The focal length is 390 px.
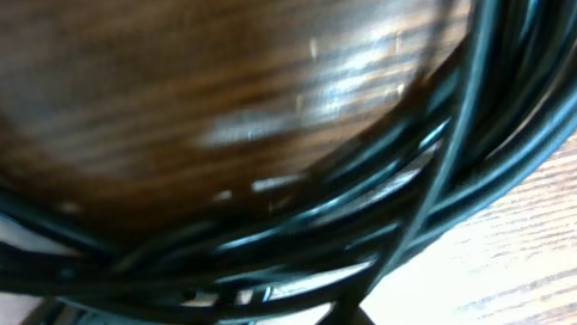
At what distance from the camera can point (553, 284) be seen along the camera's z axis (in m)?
0.12

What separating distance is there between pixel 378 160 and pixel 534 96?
3.0 cm

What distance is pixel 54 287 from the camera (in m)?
0.08

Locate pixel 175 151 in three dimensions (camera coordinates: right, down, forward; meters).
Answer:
(-0.023, -0.002, 0.080)

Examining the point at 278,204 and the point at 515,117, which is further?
the point at 278,204

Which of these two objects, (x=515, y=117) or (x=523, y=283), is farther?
(x=523, y=283)

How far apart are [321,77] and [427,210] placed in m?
0.03

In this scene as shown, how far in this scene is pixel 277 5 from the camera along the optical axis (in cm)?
6.6

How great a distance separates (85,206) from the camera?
0.09 meters

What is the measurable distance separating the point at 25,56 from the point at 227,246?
51mm

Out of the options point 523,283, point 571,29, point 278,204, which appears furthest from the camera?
point 523,283

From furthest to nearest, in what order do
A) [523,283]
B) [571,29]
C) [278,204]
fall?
[523,283], [278,204], [571,29]

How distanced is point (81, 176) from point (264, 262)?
0.140ft

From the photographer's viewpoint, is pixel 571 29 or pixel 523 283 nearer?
pixel 571 29

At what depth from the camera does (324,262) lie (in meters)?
0.08

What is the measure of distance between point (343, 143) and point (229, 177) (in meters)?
0.03

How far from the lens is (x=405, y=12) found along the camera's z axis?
2.69 inches

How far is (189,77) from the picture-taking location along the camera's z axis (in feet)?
0.23

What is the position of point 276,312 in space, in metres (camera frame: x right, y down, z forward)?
(-0.003, 0.035, 0.090)

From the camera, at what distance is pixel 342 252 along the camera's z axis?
83 mm

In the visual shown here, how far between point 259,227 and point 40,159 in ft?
0.15

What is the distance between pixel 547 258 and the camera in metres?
0.11

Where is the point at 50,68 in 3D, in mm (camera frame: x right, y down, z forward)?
(-42, -16, 68)
